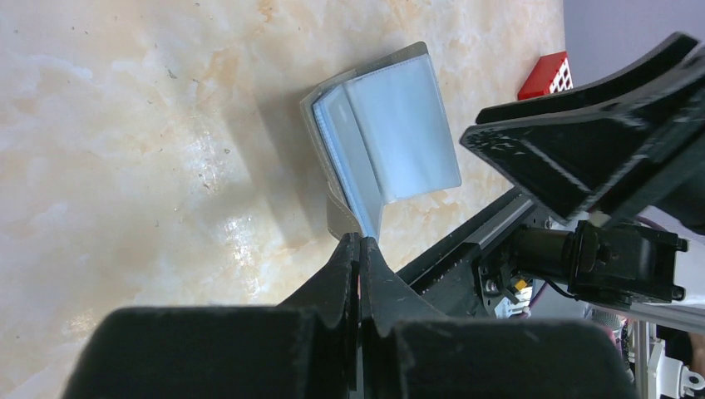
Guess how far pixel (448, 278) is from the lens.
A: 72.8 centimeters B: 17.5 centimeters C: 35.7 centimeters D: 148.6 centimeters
C
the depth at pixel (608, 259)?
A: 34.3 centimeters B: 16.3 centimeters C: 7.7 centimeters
A
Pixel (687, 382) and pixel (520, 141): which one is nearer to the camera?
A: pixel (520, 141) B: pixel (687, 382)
A
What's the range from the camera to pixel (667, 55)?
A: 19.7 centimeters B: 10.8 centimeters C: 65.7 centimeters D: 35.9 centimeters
A
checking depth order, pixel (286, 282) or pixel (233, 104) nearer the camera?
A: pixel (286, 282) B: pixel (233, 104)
B
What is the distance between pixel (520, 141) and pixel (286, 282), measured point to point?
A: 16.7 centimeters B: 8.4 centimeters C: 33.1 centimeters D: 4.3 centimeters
A
